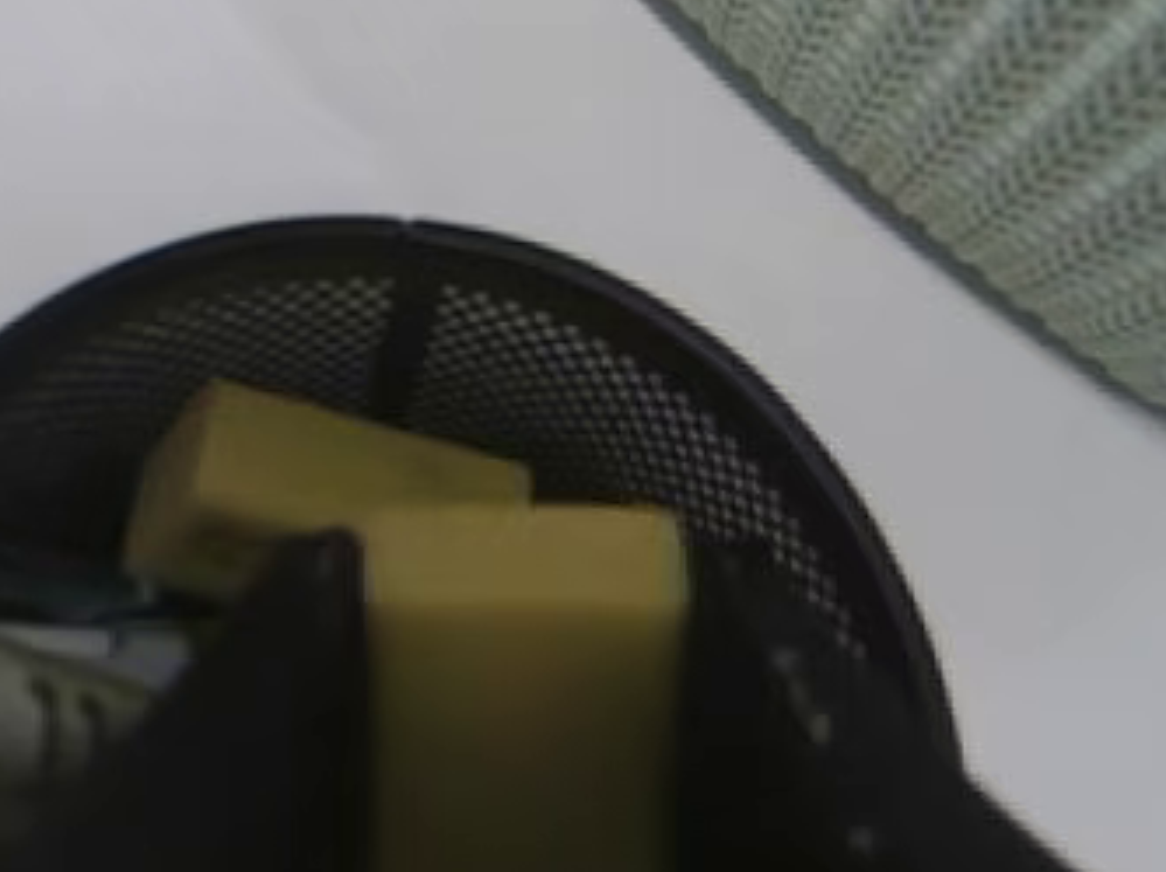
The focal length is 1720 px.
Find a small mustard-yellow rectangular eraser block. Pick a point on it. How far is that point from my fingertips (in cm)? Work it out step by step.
Where the fingertips would meet: pixel (512, 657), depth ≈ 12.0 cm
Small mustard-yellow rectangular eraser block: pixel (523, 632), depth ≈ 10.4 cm
Ahead = object depth - fingertip depth = 10.4 - 12.0 = -1.6 cm
Right of the fingertips ≈ 0.0 cm
Down from the fingertips ≈ -0.6 cm
Total distance = √(ahead² + right² + down²) = √((-1.6)² + 0.0² + (-0.6)²) = 1.7 cm
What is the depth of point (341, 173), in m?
0.236
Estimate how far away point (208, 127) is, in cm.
23.6
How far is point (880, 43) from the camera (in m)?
0.208
